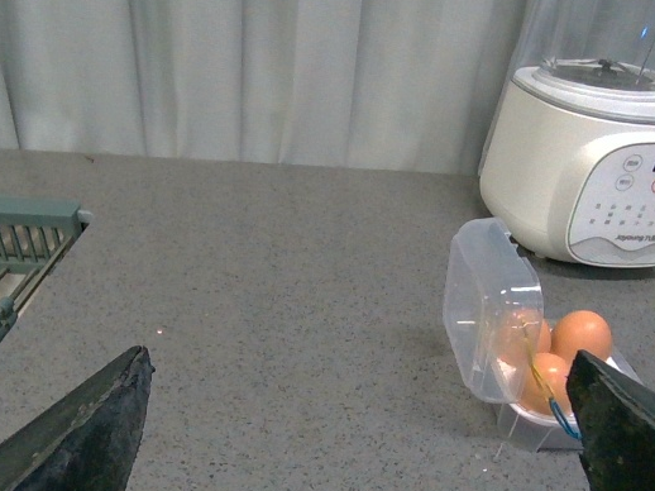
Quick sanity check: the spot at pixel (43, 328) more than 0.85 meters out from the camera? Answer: Nope.
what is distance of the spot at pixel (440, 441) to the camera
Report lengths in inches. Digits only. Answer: 13.5
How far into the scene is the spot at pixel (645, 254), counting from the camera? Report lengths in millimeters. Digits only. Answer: 523
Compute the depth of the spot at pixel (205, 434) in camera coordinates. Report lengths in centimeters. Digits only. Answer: 32.9
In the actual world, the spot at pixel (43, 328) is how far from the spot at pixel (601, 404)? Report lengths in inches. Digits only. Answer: 16.9
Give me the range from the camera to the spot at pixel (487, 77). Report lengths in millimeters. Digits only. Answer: 703
